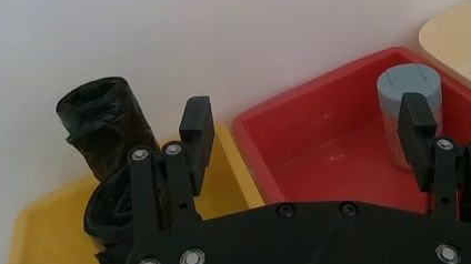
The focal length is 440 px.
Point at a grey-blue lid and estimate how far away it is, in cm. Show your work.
Location: (400, 79)
Edge pixels: (378, 92), (440, 87)
Size in the image = √((440 - 378)² + (92 - 87)²) = 62 px
True size ≈ 4.8 cm
Distance = focal length · true size / size in the image = 440 · 4.8 / 62 = 34.1 cm
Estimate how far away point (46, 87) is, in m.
0.32
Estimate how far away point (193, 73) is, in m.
0.36
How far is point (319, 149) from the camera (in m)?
0.43
